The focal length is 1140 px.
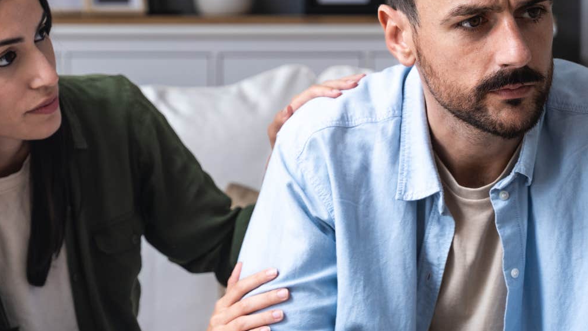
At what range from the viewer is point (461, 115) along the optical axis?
1.29 meters

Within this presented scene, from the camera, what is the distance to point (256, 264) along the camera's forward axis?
1.35 meters

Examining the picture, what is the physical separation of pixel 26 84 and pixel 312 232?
1.35 ft

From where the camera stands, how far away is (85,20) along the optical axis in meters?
3.82

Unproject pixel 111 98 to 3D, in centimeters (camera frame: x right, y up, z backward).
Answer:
(-27, 10, -165)

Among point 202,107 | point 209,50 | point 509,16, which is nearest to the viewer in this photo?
point 509,16

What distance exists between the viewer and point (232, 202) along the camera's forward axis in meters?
1.76

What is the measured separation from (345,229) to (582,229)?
279 millimetres

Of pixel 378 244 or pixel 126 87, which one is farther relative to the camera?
pixel 126 87

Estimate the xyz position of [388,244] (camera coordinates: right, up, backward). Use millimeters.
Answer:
(112, -93, -1348)

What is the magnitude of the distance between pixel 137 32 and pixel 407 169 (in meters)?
2.58

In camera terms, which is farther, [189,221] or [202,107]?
[202,107]

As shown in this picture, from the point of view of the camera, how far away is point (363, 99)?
143cm

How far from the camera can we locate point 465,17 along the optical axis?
1.26 meters

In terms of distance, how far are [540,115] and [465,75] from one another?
3.9 inches

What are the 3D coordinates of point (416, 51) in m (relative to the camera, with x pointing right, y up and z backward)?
(0.15, 0.14, -1.36)

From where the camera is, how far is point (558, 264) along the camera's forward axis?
52.6 inches

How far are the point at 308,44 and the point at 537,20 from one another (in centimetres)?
262

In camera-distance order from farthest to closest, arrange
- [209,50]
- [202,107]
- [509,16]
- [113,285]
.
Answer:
1. [209,50]
2. [202,107]
3. [113,285]
4. [509,16]

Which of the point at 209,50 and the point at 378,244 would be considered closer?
the point at 378,244

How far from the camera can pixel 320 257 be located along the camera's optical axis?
134 centimetres

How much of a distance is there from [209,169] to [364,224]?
0.74 m

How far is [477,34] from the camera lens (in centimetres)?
126
